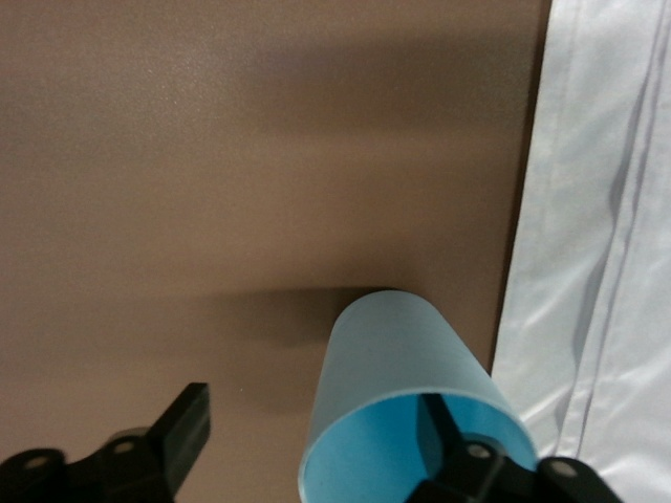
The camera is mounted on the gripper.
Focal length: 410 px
Does this frame include the cup? Yes.
Taking depth into account, what's the distance between the spot at column 594, row 375 and the spot at column 2, row 215? Answer in a sentence. Taking depth into account, the spot at column 594, row 375 and the spot at column 2, row 215 are 294 millimetres apart.
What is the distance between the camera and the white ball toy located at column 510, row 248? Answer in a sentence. No white ball toy in view, so I can't say.
